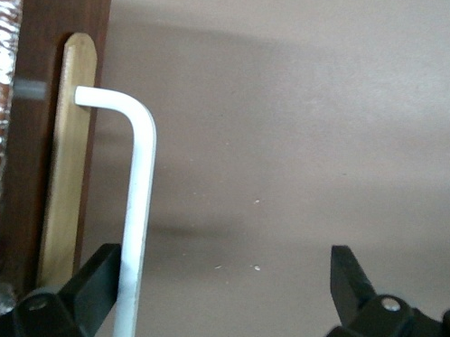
TCP lateral offset to the bar near (134, 218): Left by 3.4 cm
